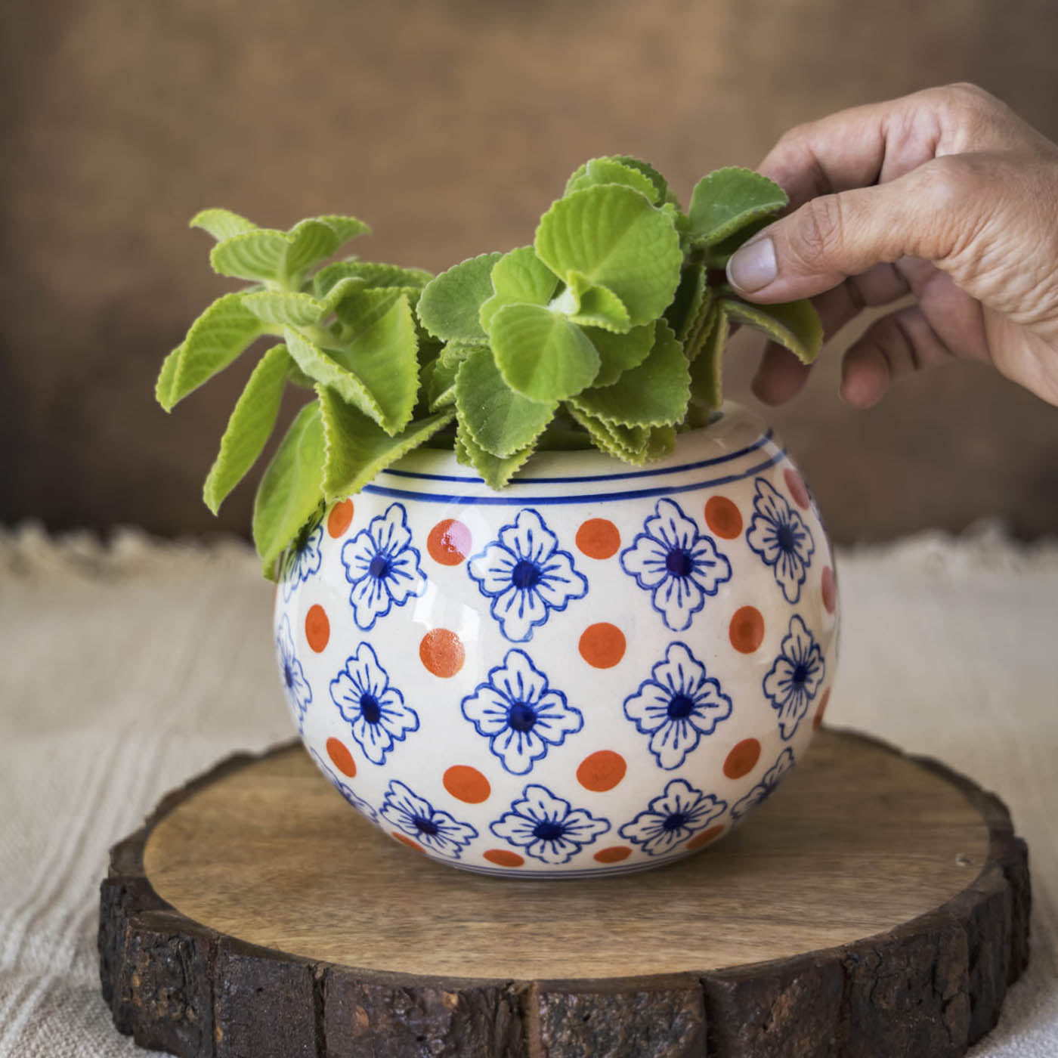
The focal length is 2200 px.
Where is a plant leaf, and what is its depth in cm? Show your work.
Location: (289, 488)
Edge pixels: (266, 574), (317, 401)
Span in pixels = √((317 - 266)² + (574 - 401)²) = 180 px
True span ≈ 4.5 cm
Distance = focal length × true span / span in pixels = 2200 × 4.5 / 180 = 55.0 cm
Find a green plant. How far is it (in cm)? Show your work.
Location: (479, 341)
Edge pixels: (162, 404), (807, 304)
Span in pixels = √((807 - 162)² + (404 - 304)²) = 653 px
True span ≈ 15.4 cm
Distance = focal length × true span / span in pixels = 2200 × 15.4 / 653 = 51.9 cm
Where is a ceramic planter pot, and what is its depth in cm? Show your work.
Location: (563, 650)
Edge pixels: (288, 696), (833, 607)
Span in pixels = √((833 - 288)² + (696 - 607)²) = 552 px
True span ≈ 13.0 cm
Distance = focal length × true span / span in pixels = 2200 × 13.0 / 552 = 51.8 cm
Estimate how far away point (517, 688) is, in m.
0.51
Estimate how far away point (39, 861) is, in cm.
68.2
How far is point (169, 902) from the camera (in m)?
0.55
